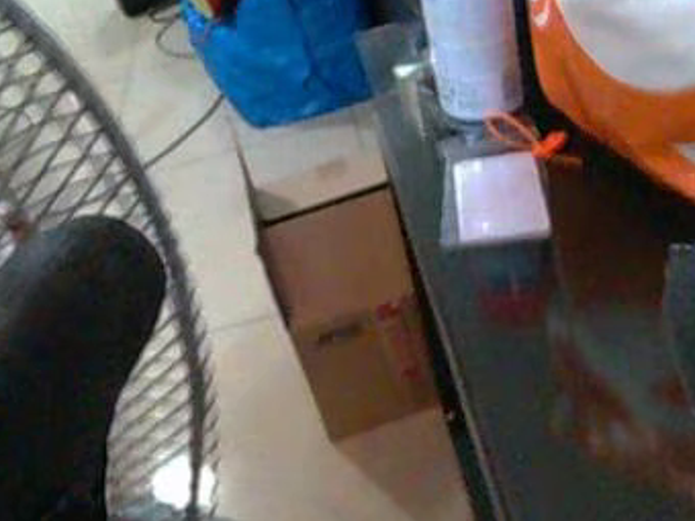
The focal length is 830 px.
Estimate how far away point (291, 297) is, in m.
0.899
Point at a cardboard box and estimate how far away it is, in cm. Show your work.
Position in the image: (338, 258)
Opposite edges: (320, 207), (391, 420)
Apparent span = √((391 − 320)² + (420 − 207)²) = 225 px
Actual span ≈ 26.2 cm
Distance = focal length × actual span / apparent span = 830 × 26.2 / 225 = 96.6 cm
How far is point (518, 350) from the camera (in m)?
0.417
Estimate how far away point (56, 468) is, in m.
0.073
